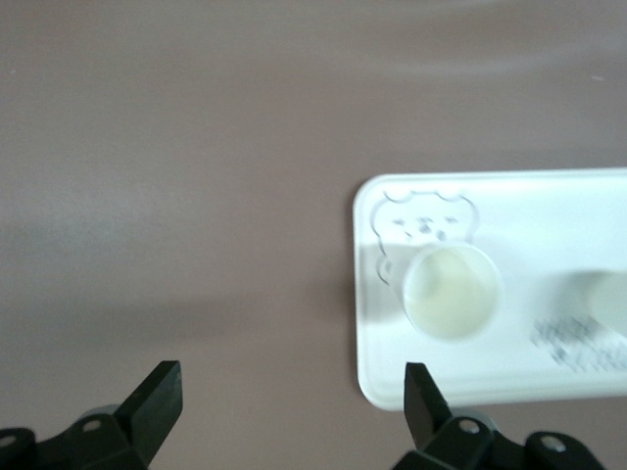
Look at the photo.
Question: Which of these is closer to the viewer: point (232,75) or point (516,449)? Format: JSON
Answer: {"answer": "point (516,449)"}

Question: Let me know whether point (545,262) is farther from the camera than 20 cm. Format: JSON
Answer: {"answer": true}

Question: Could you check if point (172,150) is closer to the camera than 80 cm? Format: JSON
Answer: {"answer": true}

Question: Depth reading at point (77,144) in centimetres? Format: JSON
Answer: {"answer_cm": 33.6}

